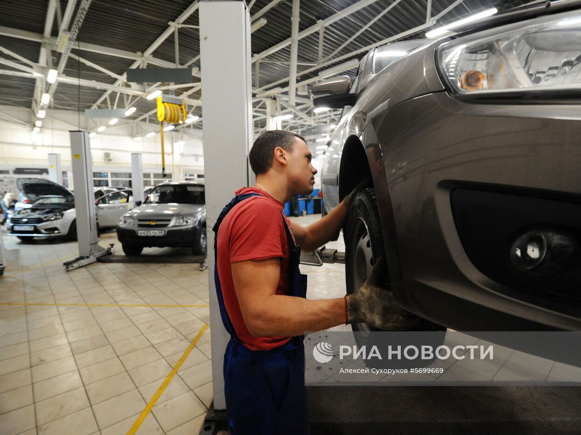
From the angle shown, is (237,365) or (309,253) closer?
(237,365)

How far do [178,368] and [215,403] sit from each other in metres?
0.60

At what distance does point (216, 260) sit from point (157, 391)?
127 cm

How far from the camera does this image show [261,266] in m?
0.96

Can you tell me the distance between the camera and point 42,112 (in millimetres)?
11971

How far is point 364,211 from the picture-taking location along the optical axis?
117 centimetres

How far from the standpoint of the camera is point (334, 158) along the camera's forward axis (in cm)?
178

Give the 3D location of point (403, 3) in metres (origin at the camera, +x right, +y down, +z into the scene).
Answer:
(1.96, -3.72, 5.34)

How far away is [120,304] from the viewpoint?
3362 mm

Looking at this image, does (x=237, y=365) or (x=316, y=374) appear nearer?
(x=237, y=365)

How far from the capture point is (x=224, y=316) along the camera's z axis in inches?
46.2

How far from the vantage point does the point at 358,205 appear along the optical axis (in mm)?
1274

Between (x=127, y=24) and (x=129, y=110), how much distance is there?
339 cm

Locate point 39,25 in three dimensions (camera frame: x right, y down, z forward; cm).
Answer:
(-515, -395, 666)

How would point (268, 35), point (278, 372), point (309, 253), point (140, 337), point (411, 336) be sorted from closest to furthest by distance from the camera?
1. point (278, 372)
2. point (411, 336)
3. point (309, 253)
4. point (140, 337)
5. point (268, 35)

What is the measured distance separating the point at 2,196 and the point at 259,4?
14821 mm

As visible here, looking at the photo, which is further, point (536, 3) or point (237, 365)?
point (237, 365)

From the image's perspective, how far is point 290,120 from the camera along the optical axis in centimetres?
1586

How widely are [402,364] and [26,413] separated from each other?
6.83 ft

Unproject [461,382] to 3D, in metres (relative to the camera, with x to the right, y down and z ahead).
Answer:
(1.03, 0.99, 1.83)

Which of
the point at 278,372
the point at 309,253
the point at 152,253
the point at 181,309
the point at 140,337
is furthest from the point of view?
the point at 152,253

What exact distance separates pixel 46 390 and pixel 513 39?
9.12ft

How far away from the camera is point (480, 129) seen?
0.63 metres
